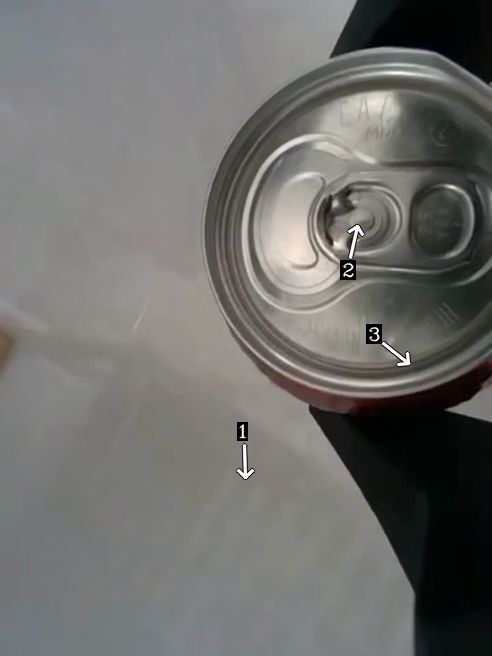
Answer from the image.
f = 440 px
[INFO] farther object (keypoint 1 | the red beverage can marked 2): keypoint 1
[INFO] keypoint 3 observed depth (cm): 7.2
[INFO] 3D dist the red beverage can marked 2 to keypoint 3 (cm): 2.4
